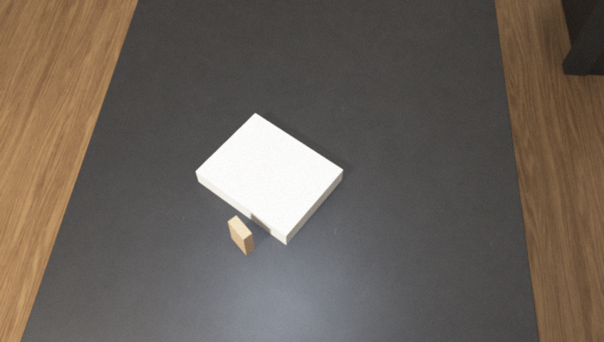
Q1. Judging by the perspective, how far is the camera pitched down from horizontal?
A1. about 59°

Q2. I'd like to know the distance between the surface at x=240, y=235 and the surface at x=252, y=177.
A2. about 0.131 meters

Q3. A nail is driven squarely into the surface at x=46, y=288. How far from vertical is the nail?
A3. about 0°

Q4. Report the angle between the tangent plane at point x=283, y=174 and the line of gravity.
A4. about 90°

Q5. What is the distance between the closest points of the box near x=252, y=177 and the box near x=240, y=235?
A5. about 0.031 meters

